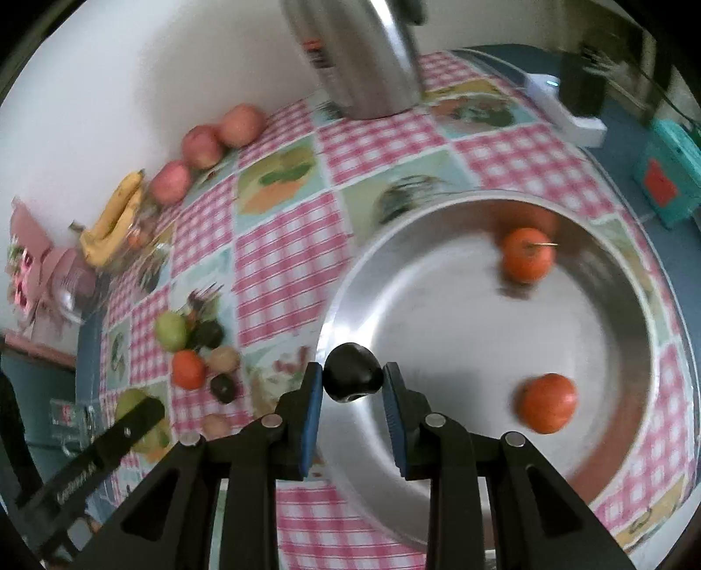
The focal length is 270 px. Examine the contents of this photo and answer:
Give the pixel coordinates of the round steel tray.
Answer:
[584,322]

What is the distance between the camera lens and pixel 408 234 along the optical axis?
0.554 feet

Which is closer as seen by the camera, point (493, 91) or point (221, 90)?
point (493, 91)

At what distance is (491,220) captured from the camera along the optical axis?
0.523 ft

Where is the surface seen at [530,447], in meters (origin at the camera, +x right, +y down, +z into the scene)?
(0.056, 0.045, 0.060)

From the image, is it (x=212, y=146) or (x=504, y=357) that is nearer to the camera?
(x=504, y=357)

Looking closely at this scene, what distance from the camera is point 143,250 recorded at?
1.207 feet

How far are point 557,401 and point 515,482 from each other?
88 mm

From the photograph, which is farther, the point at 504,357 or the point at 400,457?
the point at 504,357

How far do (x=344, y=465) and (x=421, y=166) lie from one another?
0.782 ft

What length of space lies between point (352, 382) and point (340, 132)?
277 mm

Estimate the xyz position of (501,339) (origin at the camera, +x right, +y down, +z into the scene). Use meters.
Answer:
(0.099, 0.024, 0.153)

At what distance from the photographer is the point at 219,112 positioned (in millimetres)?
321

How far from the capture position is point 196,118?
1.030 feet

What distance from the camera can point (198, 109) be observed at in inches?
11.89

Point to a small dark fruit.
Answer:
[352,377]

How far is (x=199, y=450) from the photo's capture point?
6.1 centimetres

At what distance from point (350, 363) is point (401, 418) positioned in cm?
4.1

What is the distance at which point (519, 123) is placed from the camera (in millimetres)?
190
